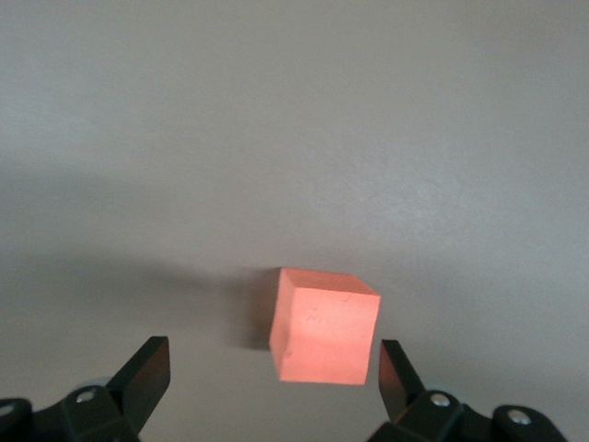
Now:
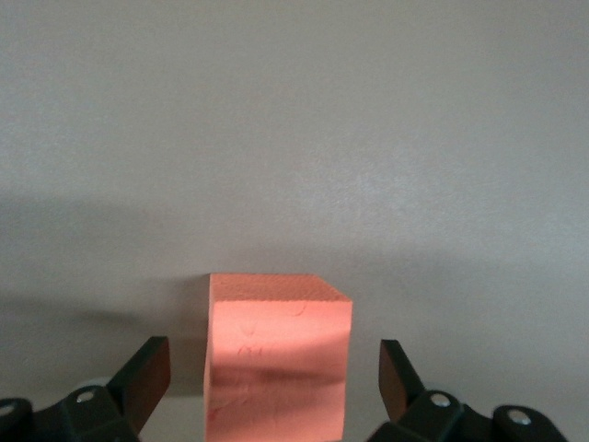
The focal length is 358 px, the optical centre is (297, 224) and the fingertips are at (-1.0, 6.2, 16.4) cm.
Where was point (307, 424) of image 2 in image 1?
[343, 371]
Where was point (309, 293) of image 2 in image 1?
[352, 287]
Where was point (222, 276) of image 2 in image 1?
[289, 270]
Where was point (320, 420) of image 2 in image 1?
[352, 370]
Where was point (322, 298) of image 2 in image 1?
[360, 292]
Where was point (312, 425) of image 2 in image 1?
[346, 373]
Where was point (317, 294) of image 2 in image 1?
[357, 288]
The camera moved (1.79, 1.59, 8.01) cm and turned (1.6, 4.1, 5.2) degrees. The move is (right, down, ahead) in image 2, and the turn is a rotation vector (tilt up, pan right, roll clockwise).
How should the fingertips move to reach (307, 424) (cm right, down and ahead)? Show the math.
Same point in image 1: (343, 371)
Lens distortion: small
Without the rotation = (343, 371) rotated by (-1.6, -4.1, -5.2) degrees = (331, 378)
Parallax in y = 378 − 424 = -46 px
Pixels from centre = 378 − 224 = 154 px
Depth = (focal length × move down − pixels from centre × move ahead) / parallax = (358 × 1.59 − 154 × 8.01) / (-46) = (569.22 − 1233.54) / (-46) = -664.32 / (-46) = 14.4 cm
Right of the camera = (x − centre x) × depth / focal length = (307 − 297) × 14.4 / 358 = 0.4 cm
Down from the camera = (y − centre y) × depth / focal length = (424 − 224) × 14.4 / 358 = 8.0 cm
Offset = (right, down, depth) − fingertips = (0.4, 8.0, 14.4) − (-1.0, 6.2, 16.4) = (1.4, 1.8, -2.0) cm
Is that point where the fingertips would close? maybe
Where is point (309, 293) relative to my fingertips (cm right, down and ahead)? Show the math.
Same point in image 1: (352, 287)
Lens distortion: small
Without the rotation = (352, 287) rotated by (-1.6, -4.1, -5.2) degrees = (332, 293)
Parallax in x = 332 − 309 = 23 px
Pixels from centre = 332 − 297 = 35 px
Depth = (focal length × move right − pixels from centre × move ahead) / parallax = (358 × 1.79 − 35 × 8.01) / 23 = (640.82 − 280.35) / 23 = 360.47 / 23 = 15.7 cm
Right of the camera = (x − centre x) × depth / focal length = (309 − 297) × 15.7 / 358 = 0.5 cm
Down from the camera = (y − centre y) × depth / focal length = (293 − 224) × 15.7 / 358 = 3.0 cm
Offset = (right, down, depth) − fingertips = (0.5, 3.0, 15.7) − (-1.0, 6.2, 16.4) = (1.5, -3.2, -0.7) cm
Is that point where the fingertips would close? no
